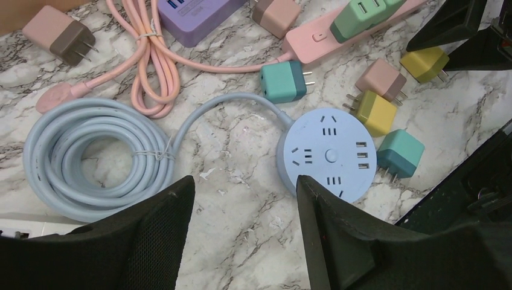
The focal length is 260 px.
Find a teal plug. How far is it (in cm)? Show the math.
Pixel: (400, 150)
Edges: (386, 173), (413, 137)
Apparent size = sqrt((413 - 386)^2 + (173 - 137)^2) = 45 px
True size: about 5.3 cm
Depth = focal length * true size / apparent size = 260 * 5.3 / 45 = 30.6 cm
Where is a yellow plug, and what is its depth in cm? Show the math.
Pixel: (375, 111)
Edges: (359, 94), (390, 128)
Apparent size = sqrt((390 - 359)^2 + (128 - 94)^2) = 46 px
True size: about 5.4 cm
Depth = focal length * true size / apparent size = 260 * 5.4 / 46 = 30.5 cm
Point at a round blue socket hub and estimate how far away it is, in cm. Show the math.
Pixel: (326, 147)
Edges: (278, 147), (375, 159)
Apparent size = sqrt((375 - 278)^2 + (159 - 147)^2) = 98 px
True size: about 11.0 cm
Depth = focal length * true size / apparent size = 260 * 11.0 / 98 = 29.2 cm
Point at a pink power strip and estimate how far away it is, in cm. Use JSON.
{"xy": [310, 42], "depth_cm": 30.1}
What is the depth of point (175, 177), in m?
0.28
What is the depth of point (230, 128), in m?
0.29
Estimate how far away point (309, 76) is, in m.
0.33
